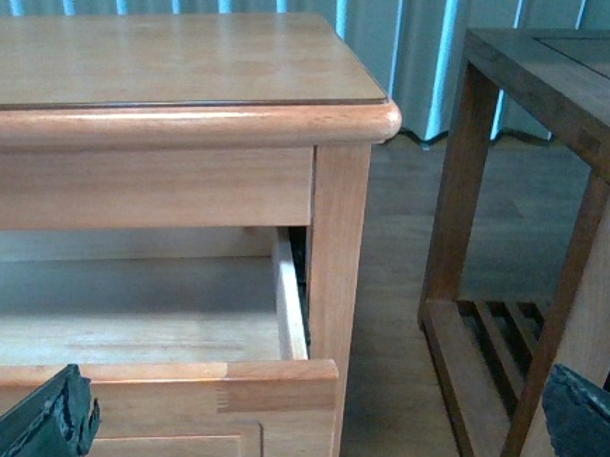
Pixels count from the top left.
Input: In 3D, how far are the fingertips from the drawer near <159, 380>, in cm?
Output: 19.3
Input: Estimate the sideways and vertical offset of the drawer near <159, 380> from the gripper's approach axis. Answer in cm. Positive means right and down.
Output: (-5.8, 12.6)
